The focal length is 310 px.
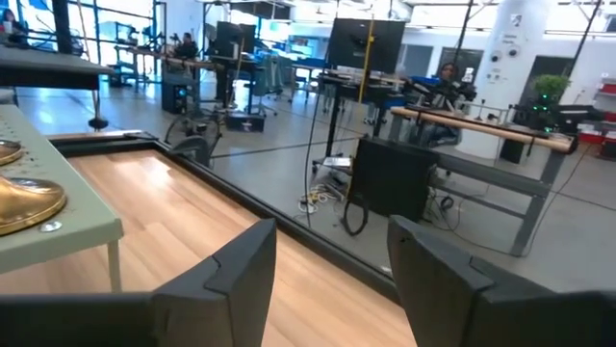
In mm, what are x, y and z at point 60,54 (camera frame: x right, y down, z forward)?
(-890, -439, 1120)

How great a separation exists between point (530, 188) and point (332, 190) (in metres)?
1.491

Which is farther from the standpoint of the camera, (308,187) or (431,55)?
(431,55)

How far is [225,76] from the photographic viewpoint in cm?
467.2

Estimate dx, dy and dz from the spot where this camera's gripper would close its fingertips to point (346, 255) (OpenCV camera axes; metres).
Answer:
(0.046, 0.091, 0.314)

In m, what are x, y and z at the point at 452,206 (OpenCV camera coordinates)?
(1.375, 0.292, 2.883)

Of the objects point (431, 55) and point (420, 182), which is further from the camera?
point (431, 55)

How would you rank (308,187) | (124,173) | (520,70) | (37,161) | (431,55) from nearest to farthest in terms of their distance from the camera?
(37,161) → (124,173) → (308,187) → (520,70) → (431,55)

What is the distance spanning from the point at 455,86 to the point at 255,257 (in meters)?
3.119

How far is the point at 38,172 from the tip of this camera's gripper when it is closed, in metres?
0.221

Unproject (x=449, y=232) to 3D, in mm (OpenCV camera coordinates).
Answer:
(1126, 446, 2407)

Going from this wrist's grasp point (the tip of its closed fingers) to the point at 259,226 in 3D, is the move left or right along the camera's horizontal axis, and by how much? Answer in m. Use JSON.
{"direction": "left", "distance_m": 0.024}

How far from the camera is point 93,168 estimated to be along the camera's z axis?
0.590 meters

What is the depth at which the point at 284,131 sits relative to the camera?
490.7cm

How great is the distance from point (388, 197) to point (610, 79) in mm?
3938

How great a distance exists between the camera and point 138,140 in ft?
2.404

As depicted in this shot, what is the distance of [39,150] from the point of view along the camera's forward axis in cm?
24.7

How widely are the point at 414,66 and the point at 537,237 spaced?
3052mm

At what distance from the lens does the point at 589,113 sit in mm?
2102

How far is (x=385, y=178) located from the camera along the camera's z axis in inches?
96.62

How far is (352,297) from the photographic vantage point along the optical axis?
0.374 meters

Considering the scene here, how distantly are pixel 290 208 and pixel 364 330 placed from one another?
2.177 metres

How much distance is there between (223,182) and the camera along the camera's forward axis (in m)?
0.580

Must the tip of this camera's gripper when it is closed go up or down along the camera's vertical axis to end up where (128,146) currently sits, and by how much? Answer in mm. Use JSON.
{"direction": "up", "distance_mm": 85}

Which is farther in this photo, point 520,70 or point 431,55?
point 431,55

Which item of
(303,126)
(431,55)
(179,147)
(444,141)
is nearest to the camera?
(179,147)

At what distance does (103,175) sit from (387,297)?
527mm
